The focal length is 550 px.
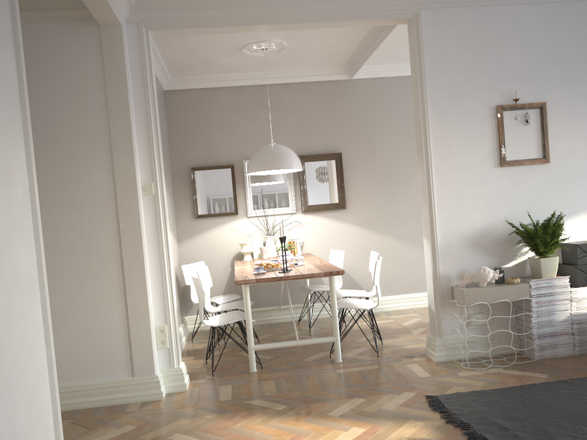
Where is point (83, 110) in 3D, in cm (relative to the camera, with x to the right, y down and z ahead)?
(-144, -75, 382)

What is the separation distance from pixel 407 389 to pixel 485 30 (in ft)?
8.95

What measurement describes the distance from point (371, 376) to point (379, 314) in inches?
87.4

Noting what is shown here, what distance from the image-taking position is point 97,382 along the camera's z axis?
12.6 ft

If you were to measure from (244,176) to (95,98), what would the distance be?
8.16ft

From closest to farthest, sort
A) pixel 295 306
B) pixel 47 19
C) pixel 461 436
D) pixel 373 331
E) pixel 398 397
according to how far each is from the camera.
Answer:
1. pixel 461 436
2. pixel 398 397
3. pixel 47 19
4. pixel 373 331
5. pixel 295 306

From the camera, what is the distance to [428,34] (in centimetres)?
421

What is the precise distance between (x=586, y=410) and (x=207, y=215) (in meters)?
4.17

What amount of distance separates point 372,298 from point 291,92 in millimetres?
2505

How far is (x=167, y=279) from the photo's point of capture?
158 inches

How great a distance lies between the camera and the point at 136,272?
152 inches

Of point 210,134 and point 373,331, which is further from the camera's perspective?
point 210,134

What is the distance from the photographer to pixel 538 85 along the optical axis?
4302 mm

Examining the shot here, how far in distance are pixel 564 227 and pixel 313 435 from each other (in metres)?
2.46

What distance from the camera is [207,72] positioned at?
5943mm

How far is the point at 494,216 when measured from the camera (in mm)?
4274

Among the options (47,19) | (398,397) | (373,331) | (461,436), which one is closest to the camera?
(461,436)

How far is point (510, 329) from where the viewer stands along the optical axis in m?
4.29

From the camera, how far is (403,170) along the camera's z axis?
638 centimetres

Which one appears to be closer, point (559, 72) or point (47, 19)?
point (47, 19)

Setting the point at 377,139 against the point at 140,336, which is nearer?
the point at 140,336

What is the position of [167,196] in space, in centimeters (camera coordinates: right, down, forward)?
(-126, -23, 556)

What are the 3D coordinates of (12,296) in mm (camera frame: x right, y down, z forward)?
(-808, 219, 1588)
